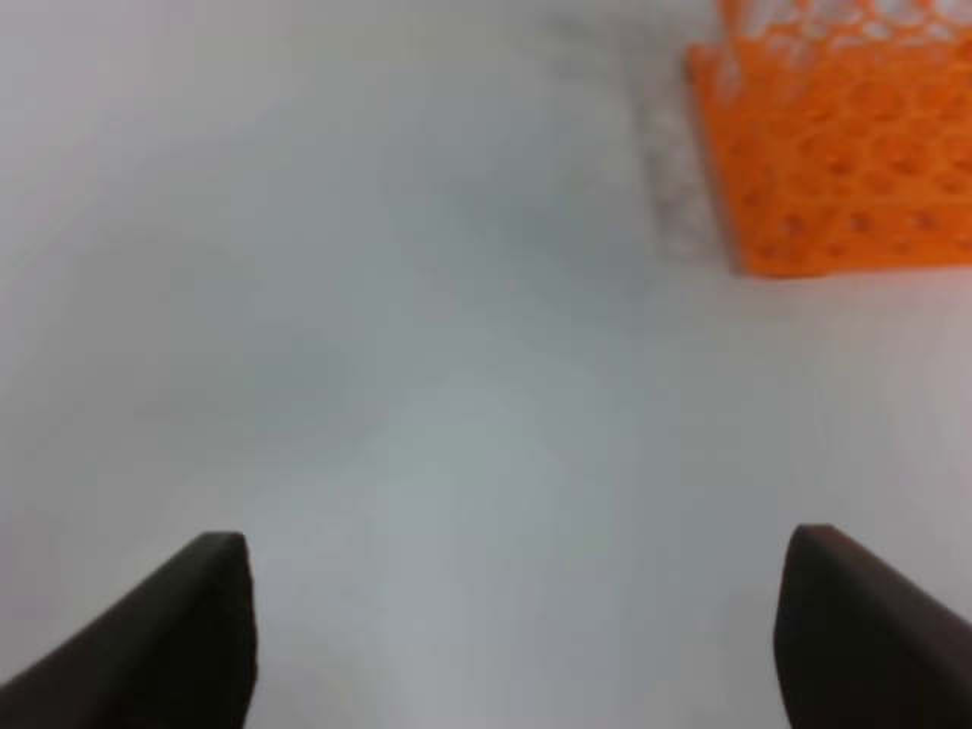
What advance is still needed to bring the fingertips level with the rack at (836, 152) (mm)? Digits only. 327
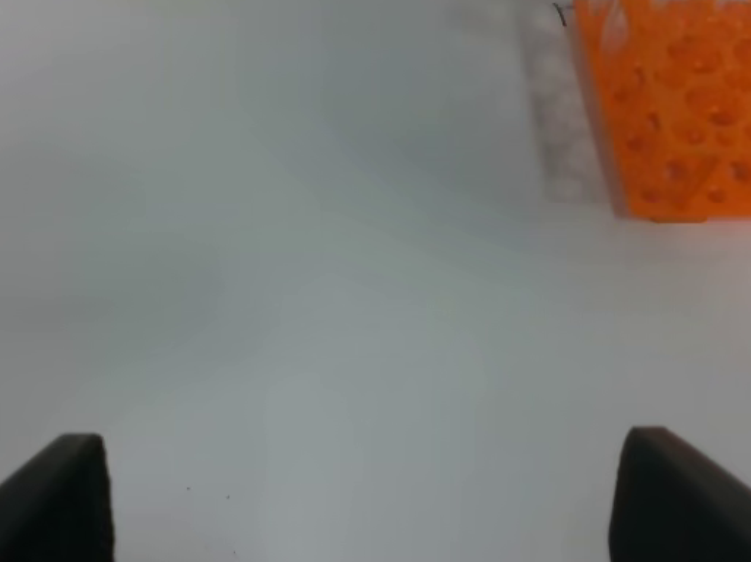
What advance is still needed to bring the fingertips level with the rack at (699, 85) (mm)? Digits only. 325
